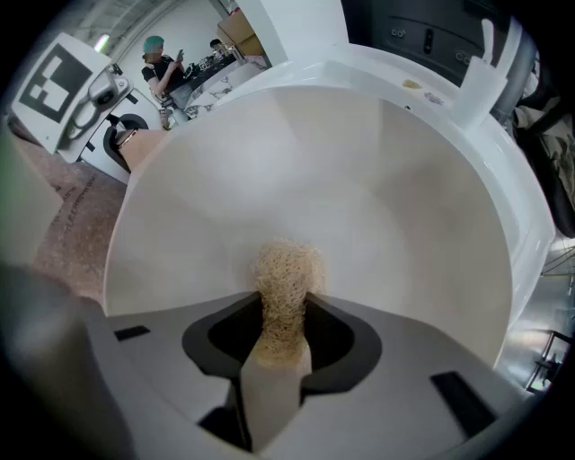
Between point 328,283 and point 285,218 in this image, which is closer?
point 328,283

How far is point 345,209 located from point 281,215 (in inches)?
2.76

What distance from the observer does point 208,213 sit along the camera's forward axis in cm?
15.1

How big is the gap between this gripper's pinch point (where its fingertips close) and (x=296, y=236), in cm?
5.8

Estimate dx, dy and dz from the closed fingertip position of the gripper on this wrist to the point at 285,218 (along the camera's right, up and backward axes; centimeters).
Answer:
(0.7, 6.2, -4.2)

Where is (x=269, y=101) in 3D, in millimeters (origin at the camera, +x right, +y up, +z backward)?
(-16, 121, -104)

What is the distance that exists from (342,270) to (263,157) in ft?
0.466

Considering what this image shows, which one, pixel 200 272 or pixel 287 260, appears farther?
pixel 200 272

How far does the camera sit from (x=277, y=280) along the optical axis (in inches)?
3.67

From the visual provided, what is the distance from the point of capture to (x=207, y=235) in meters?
0.150

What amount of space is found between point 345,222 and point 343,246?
0.026 meters

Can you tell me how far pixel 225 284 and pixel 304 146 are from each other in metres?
0.174

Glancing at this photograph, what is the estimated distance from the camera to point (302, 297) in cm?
8.8

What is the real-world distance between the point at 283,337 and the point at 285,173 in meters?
0.154

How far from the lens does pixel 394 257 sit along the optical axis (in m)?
0.116

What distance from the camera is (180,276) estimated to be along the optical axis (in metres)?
0.144

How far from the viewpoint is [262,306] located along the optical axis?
9.0cm

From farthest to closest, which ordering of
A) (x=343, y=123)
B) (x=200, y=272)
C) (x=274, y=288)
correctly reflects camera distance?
(x=200, y=272), (x=343, y=123), (x=274, y=288)

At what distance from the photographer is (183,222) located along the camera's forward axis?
15.7 centimetres

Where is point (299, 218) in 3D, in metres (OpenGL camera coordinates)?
(0.016, 0.008, -0.145)

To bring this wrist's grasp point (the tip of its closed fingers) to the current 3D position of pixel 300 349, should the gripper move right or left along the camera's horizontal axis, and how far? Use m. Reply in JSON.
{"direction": "right", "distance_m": 0.019}

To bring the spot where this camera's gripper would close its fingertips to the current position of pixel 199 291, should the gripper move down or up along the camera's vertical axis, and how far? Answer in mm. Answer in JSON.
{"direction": "down", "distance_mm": 25}

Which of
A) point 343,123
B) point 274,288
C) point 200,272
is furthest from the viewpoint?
point 200,272

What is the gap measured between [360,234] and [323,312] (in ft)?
0.310

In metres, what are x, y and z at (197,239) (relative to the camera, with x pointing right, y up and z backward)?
(-0.109, -0.016, -0.151)

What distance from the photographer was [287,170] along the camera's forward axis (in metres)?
0.145
